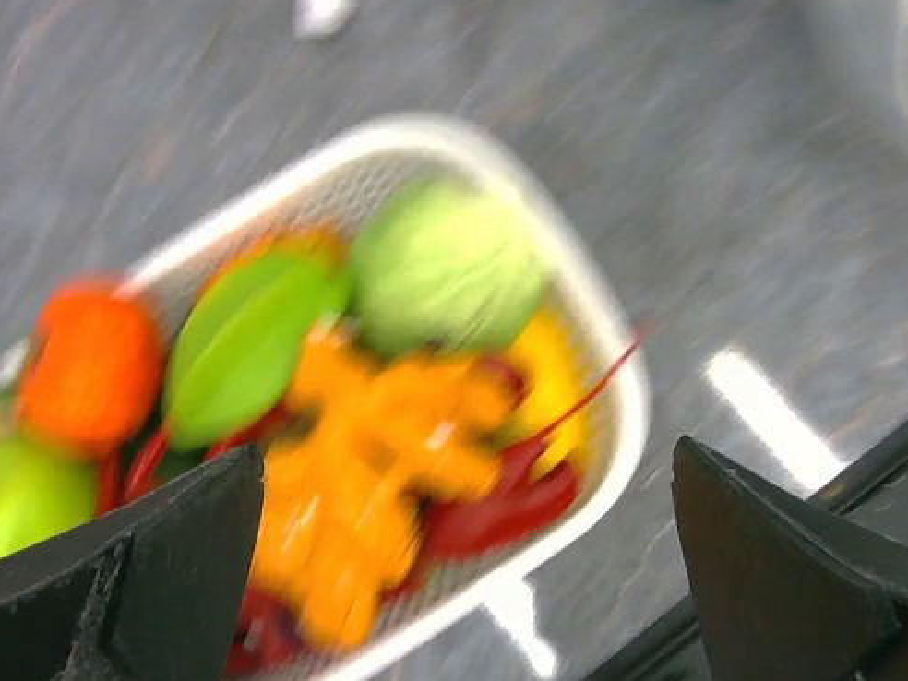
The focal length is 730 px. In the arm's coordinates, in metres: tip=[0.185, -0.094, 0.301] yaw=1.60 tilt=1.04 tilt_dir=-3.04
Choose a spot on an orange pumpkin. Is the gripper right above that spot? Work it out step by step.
Orange pumpkin: at (91, 373)
Going straight down, the gripper lands at: (523, 469)
Gap right in the picture ≈ -0.191 m
Gap up in the picture ≈ 0.044 m
Picture right, in the arm's axes = (cos(yaw), sin(yaw)) = (cos(1.60), sin(1.60)) = (-0.029, 1.000)
Picture up, in the arm's axes = (-sin(yaw), cos(yaw)) = (-1.000, -0.029)
Move = gap right × picture right + gap up × picture up = -0.191 × (-0.029, 1.000) + 0.044 × (-1.000, -0.029) = (-0.038, -0.192) m
New position = tip + move = (0.185, -0.094) + (-0.038, -0.192) = (0.147, -0.286) m
Length of the move = √((-0.038)² + (-0.192)²) = 0.196 m
Lined up (within 0.02 m)? 0.196 ≥ 0.02, so no
